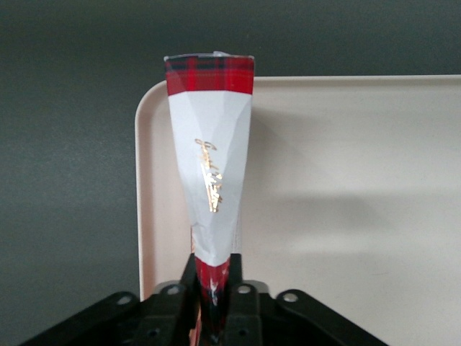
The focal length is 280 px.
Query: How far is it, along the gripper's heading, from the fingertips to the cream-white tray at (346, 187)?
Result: Roughly 6.9 centimetres.
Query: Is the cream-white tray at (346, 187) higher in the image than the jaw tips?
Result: Yes.
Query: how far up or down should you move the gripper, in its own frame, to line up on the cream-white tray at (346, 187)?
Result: Shift 3.2 centimetres up.
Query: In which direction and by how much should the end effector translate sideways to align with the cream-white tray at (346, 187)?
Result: For the cream-white tray at (346, 187): 10.5 centimetres right.
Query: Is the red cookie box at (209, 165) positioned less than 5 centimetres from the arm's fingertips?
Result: No.
